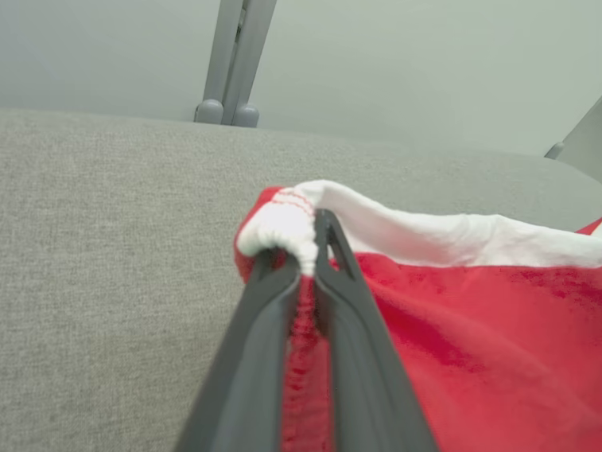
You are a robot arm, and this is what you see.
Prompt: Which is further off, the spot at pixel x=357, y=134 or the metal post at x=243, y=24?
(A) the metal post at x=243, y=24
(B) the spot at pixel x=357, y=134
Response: (B) the spot at pixel x=357, y=134

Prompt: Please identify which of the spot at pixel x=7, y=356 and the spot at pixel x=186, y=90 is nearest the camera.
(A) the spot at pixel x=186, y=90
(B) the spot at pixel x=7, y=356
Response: (B) the spot at pixel x=7, y=356

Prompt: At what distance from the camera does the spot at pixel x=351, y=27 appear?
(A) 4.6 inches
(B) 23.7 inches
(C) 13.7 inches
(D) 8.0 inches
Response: (B) 23.7 inches

